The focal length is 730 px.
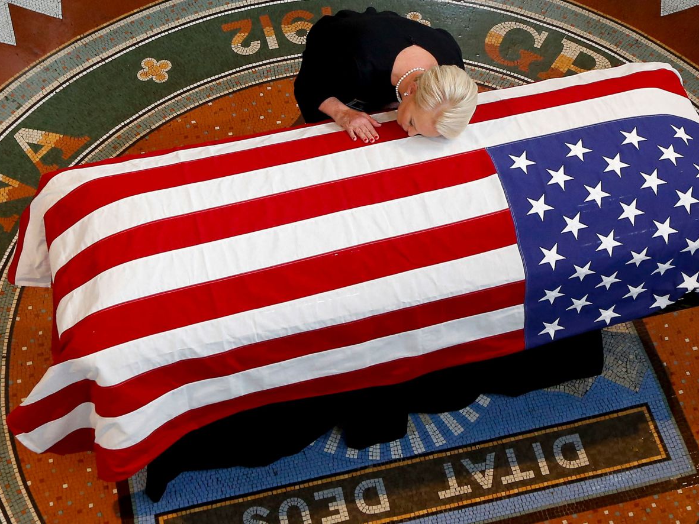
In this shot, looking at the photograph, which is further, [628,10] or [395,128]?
[628,10]

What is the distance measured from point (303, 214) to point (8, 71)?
8.57 feet

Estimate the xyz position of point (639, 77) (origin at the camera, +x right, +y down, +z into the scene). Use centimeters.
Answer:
(132, -84, 325)

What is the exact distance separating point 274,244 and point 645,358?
2.21m

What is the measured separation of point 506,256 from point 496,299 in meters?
0.18

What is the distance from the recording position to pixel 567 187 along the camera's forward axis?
2929mm

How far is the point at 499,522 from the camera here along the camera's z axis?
347 cm

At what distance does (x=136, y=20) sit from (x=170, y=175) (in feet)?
6.95

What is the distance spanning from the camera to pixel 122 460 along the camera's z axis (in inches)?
108

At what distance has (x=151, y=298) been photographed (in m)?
2.68

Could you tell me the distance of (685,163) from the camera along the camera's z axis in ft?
9.88

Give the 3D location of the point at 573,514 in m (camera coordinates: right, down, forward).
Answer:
(1.09, 1.23, 3.49)

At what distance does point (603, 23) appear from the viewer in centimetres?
466

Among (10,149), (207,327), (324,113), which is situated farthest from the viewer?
(10,149)

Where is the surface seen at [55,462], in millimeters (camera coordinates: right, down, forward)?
(-1420, 974, 3595)

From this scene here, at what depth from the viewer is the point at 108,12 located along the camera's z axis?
4.62m

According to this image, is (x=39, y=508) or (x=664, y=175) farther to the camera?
(x=39, y=508)

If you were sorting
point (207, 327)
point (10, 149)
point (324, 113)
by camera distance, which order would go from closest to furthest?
point (207, 327), point (324, 113), point (10, 149)

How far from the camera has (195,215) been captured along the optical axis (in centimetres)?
284

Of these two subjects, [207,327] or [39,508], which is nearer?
[207,327]

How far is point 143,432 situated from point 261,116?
7.34ft

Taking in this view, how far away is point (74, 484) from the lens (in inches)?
140

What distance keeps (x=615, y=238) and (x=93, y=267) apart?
2026mm
